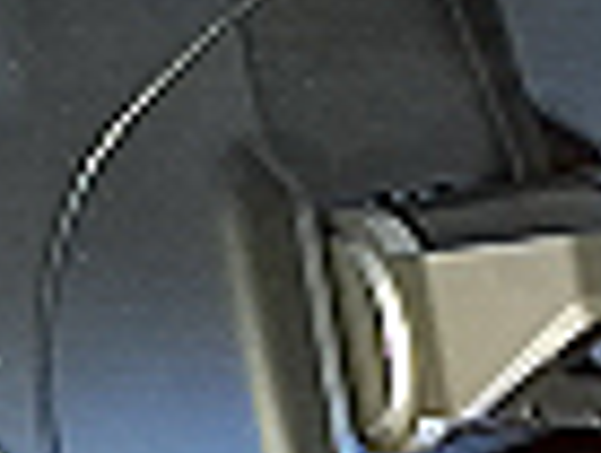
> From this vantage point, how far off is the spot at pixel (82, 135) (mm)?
419mm
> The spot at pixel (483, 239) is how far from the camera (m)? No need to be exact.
0.39m
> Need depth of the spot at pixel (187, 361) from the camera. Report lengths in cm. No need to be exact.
41cm
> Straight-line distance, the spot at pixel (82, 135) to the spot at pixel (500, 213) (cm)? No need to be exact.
22cm
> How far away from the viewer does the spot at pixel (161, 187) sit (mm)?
428mm
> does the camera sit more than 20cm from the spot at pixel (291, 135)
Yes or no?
yes
